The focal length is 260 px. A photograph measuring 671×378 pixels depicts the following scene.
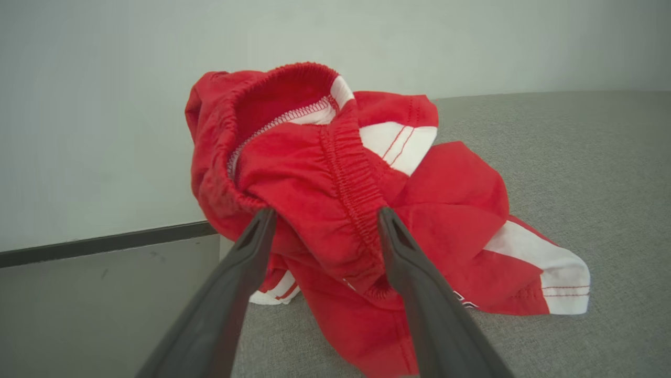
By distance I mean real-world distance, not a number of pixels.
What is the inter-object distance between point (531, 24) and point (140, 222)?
829mm

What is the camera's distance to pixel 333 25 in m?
0.35

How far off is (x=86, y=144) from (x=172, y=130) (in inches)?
5.82

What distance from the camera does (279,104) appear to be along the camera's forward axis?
134 millimetres

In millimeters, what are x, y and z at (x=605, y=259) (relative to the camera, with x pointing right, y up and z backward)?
(192, -37, -180)

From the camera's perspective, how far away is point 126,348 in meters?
0.45

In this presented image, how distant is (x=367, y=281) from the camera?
0.392ft

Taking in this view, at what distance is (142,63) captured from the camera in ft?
1.15

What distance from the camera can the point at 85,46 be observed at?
32.2 centimetres

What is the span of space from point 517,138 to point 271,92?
273mm

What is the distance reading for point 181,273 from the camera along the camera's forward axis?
0.54 meters

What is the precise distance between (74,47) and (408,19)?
17.83 inches

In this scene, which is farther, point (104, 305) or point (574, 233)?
point (104, 305)

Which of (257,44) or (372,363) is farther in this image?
(257,44)

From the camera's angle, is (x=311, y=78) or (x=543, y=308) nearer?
(x=311, y=78)

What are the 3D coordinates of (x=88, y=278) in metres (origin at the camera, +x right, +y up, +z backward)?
(-0.525, -0.147, -0.523)

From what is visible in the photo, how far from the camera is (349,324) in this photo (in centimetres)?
13.1
